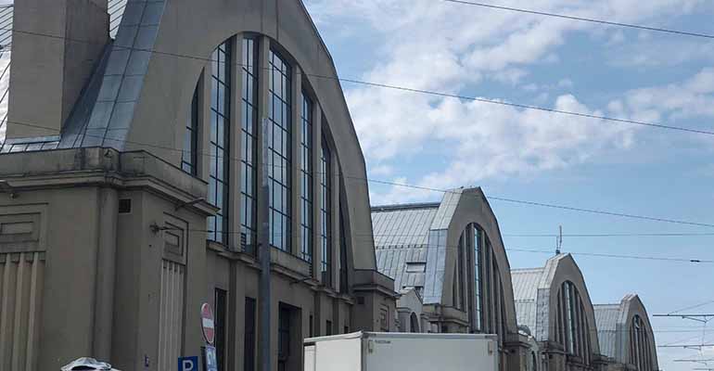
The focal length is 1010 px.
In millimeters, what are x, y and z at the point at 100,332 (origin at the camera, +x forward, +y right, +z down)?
(21891, -5535, 3173)

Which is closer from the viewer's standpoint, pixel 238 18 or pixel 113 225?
pixel 113 225

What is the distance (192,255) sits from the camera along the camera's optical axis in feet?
82.6

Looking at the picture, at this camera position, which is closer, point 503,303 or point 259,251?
point 259,251

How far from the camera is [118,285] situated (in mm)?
22516

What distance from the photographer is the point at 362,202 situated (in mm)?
42656

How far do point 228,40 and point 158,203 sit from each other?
379 inches

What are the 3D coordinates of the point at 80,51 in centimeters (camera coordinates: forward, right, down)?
(2547, -695, -337)

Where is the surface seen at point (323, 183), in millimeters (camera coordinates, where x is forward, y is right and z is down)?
(39812, -1329, -91)

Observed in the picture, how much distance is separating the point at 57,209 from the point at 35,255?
3.77 feet

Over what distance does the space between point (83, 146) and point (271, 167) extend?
11031 millimetres

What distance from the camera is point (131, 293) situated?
22.4 meters

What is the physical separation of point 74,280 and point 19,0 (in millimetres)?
7692

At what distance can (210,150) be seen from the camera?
29.6 metres

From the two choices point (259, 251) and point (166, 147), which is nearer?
point (166, 147)

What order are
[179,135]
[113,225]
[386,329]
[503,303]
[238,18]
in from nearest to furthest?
[113,225] → [179,135] → [238,18] → [386,329] → [503,303]

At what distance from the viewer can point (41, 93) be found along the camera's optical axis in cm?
2484

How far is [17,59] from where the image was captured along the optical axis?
24.9 m

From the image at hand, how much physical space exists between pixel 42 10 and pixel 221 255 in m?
8.47

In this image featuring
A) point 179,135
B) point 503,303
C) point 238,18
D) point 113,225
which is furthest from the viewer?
point 503,303

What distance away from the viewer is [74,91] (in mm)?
25266

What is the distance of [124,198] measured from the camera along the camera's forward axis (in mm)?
22875

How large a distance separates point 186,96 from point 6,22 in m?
6.92
